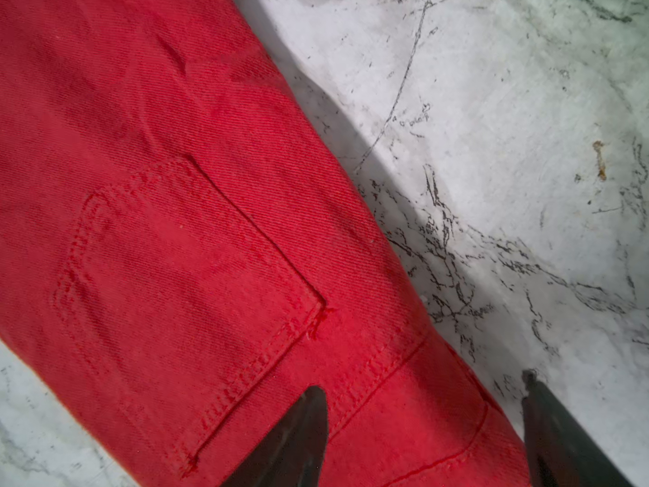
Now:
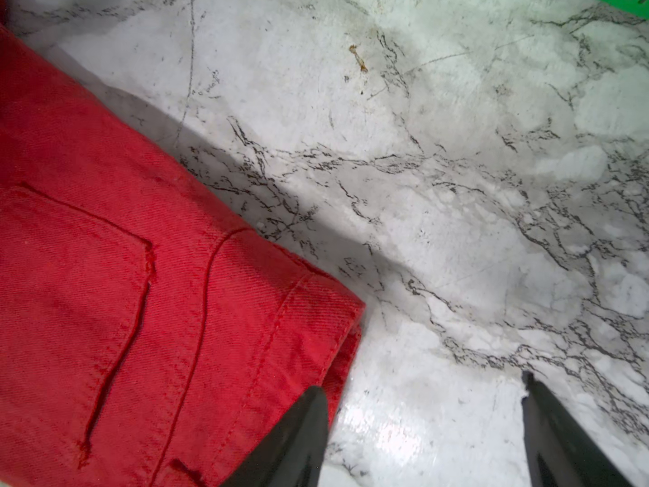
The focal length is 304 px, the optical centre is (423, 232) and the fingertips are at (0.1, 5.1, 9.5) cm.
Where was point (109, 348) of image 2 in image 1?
[242, 376]
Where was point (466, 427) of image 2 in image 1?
out of view
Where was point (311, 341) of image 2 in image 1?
out of view
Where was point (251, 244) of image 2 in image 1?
[436, 352]
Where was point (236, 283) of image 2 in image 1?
[419, 405]
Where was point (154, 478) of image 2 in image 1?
out of view
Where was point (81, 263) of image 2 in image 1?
[232, 273]
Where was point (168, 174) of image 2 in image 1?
[362, 229]
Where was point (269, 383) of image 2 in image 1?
out of view
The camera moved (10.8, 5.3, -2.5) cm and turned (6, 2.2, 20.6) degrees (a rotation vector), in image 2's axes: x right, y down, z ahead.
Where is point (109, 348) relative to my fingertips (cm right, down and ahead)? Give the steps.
In image 1: (242, 376)
Lens distortion: small
With the camera's turn undone = (242, 376) rotated by (-6, -2.2, -20.6) degrees = (287, 484)
Disparity in x = 287 - 109 = 178 px
Pixels from centre = 287 - 423 = -136 px
Depth = (focal length × move right - pixels from centre × move ahead) / disparity = (304 × 10.8 - (-136) × (-2.5)) / 178 = (3283.2 - 340) / 178 = 2943.2 / 178 = 16.5 cm
Right of the camera ≈ -17.1 cm
Down from the camera ≈ 5.9 cm
Offset = (right, down, depth) - fingertips = (-17.1, 5.9, 16.5) - (0.1, 5.1, 9.5) = (-17.2, 0.8, 7.0) cm
If I closed now, would that point be between the fingertips? no
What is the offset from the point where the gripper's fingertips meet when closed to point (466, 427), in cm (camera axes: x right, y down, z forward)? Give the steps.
In image 1: out of view, so can't triangulate
Depth by eye ≈ 17.0 cm
Right of the camera ≈ 2.4 cm
Down from the camera ≈ 10.2 cm
Offset = (right, down, depth) - fingertips = (2.4, 10.2, 17.0) - (0.1, 5.1, 9.5) = (2.3, 5.1, 7.5) cm
If I closed now, would that point be between the fingertips? no
